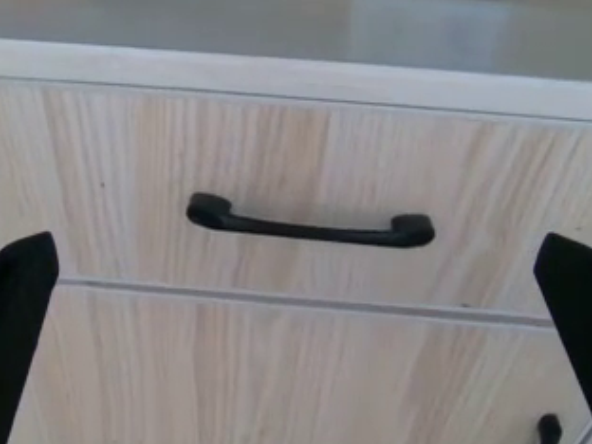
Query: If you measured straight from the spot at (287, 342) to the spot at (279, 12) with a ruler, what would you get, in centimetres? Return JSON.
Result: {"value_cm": 19.6}
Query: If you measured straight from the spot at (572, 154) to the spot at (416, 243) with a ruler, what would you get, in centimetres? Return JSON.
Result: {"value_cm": 8.4}
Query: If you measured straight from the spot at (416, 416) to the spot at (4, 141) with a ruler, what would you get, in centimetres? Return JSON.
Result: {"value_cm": 32.2}
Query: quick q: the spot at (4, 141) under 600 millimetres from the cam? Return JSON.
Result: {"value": true}
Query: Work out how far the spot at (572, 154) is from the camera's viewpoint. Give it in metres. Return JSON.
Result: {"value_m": 0.315}
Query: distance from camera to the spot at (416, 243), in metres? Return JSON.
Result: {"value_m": 0.332}
